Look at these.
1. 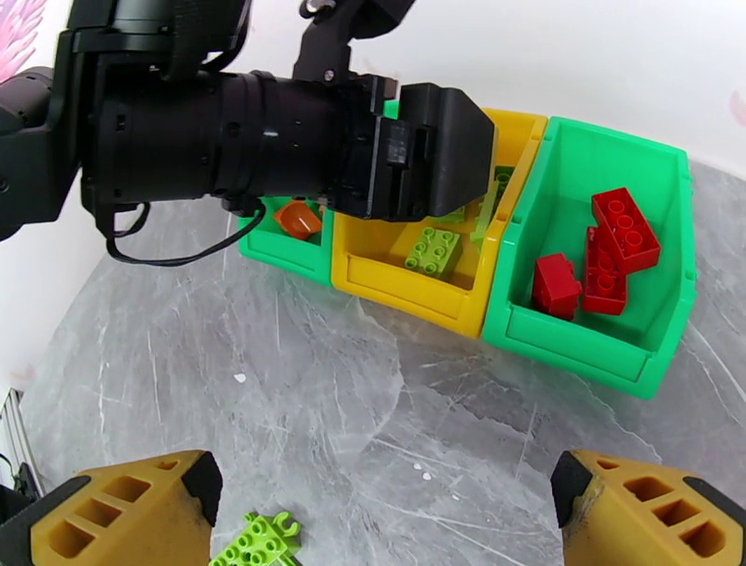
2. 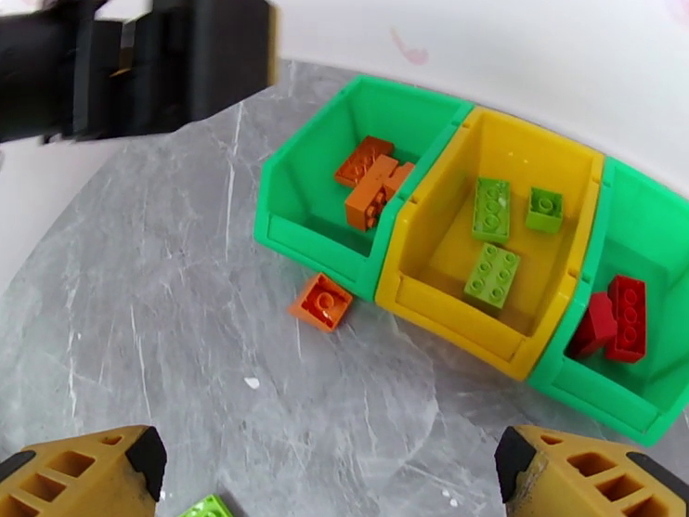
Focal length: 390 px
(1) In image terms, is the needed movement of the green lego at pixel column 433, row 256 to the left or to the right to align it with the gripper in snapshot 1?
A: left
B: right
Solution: A
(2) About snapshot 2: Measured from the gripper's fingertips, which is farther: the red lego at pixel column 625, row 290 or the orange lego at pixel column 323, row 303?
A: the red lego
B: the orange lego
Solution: A
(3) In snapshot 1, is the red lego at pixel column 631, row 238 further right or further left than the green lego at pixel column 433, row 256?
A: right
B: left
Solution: A
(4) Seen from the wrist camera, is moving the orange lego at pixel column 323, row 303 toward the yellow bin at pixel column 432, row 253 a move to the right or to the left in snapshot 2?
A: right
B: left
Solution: A
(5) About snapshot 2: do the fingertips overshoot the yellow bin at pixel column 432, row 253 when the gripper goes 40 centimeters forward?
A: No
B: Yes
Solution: B
